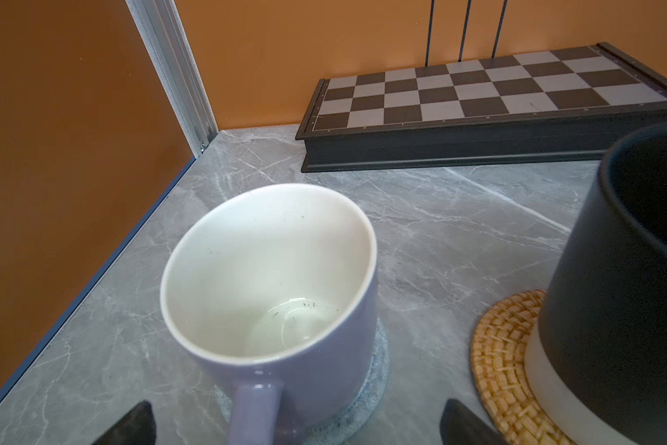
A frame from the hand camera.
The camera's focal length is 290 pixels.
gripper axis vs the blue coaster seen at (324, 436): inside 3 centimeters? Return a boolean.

false

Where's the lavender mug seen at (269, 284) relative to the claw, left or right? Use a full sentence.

Relative to the gripper, the lavender mug seen at (269, 284) is on the left.

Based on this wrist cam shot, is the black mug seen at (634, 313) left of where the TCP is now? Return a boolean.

false

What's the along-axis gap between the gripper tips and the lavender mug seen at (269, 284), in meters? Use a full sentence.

The approach-axis offset between the TCP and the lavender mug seen at (269, 284) is 0.094 meters.

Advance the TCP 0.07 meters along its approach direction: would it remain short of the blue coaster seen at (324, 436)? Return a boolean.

false

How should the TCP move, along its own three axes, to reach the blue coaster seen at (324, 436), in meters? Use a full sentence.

In the end effector's own frame, reaching the blue coaster seen at (324, 436) takes a move of 0.015 meters to the right, 0.059 meters down and 0.033 meters forward.

